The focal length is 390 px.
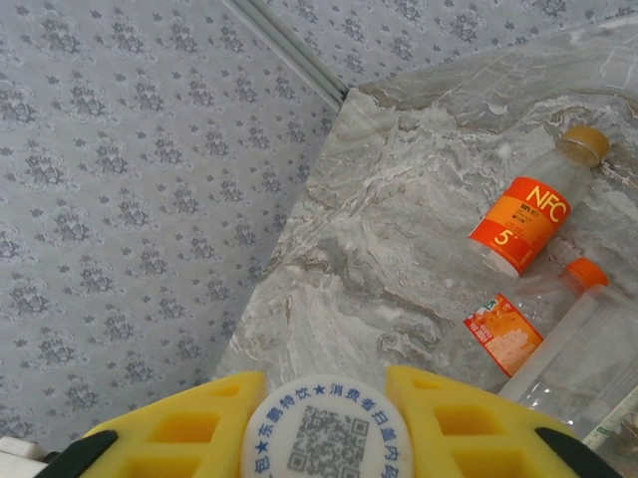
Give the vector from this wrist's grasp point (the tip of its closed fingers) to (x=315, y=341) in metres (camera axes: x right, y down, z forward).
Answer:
(-0.008, 0.104, 0.439)

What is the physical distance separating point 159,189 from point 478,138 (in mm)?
486

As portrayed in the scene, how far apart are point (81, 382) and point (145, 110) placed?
1.429 feet

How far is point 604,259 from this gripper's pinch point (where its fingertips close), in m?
0.34

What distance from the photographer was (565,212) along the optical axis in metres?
0.34

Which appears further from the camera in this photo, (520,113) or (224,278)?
(224,278)

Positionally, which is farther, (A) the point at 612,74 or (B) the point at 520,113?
(B) the point at 520,113

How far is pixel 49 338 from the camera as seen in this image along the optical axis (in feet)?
1.84

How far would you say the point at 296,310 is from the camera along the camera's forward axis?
588 mm

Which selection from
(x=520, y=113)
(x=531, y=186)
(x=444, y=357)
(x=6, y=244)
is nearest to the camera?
(x=531, y=186)

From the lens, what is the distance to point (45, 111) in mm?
530

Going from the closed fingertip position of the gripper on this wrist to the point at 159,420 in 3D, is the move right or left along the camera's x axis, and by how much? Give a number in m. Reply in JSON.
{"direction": "left", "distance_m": 0.029}

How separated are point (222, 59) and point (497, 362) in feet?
2.07

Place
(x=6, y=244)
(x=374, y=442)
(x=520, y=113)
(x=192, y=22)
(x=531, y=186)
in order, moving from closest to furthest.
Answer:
(x=374, y=442) < (x=531, y=186) < (x=520, y=113) < (x=6, y=244) < (x=192, y=22)

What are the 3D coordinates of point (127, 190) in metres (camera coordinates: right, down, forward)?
(-0.302, -0.076, 0.605)

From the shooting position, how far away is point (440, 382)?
80mm

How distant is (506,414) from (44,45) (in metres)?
0.68

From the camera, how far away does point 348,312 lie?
51.4 cm

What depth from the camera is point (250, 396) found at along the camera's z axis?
75mm

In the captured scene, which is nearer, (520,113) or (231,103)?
(520,113)

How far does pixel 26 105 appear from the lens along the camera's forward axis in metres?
0.52

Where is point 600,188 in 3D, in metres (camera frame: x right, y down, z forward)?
(0.263, -0.048, 0.361)

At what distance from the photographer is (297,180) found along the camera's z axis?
2.628 feet

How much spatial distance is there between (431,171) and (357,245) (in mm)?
143

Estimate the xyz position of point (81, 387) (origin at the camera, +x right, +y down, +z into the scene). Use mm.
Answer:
(-370, 230, 595)

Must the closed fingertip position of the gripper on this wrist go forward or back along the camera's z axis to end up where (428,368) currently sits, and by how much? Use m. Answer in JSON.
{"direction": "forward", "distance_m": 0.309}

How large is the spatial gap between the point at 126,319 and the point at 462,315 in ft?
1.69
